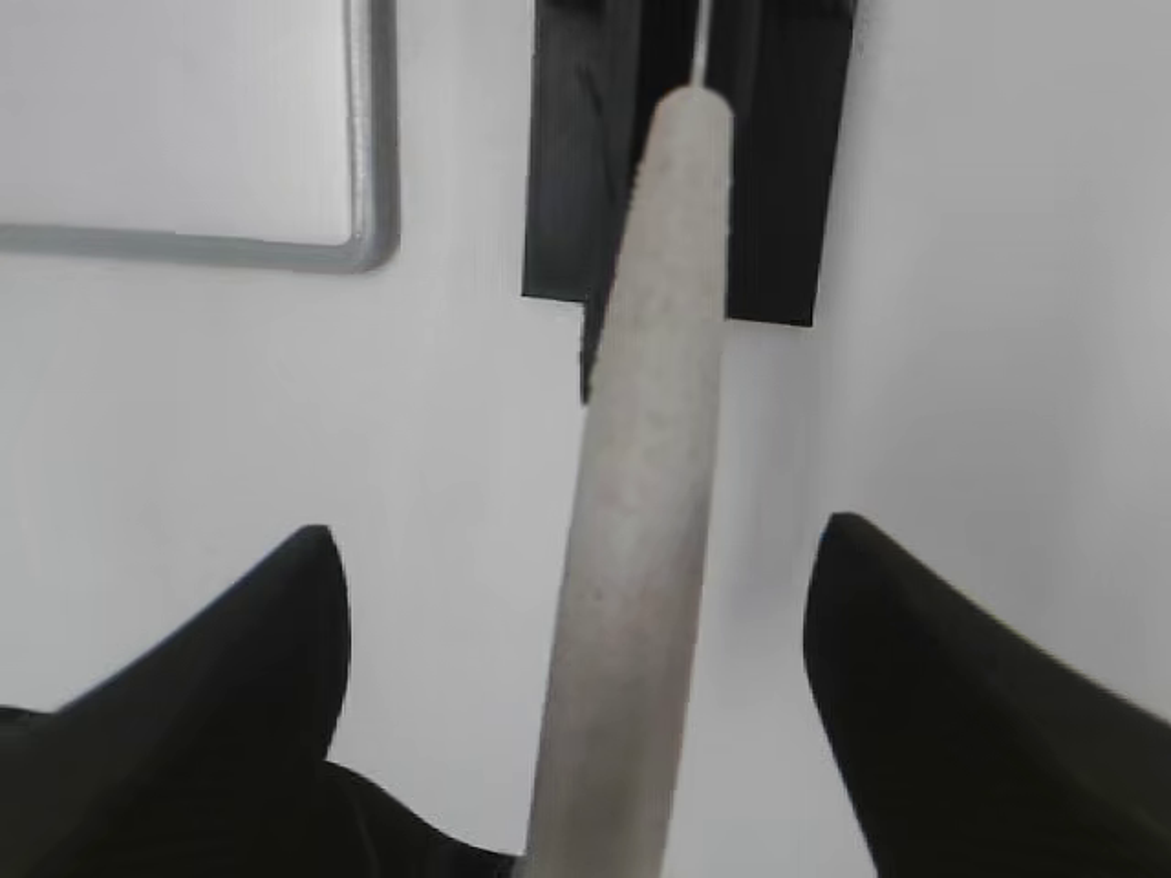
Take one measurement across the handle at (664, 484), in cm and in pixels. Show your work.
True span: about 1.7 cm
Opposite edges: (579, 473), (711, 491)
Apparent span = sqrt((711 - 579)^2 + (491 - 473)^2) = 133 px
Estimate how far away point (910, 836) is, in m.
0.09
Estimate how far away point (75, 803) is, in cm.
6.2
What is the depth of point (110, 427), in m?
0.27
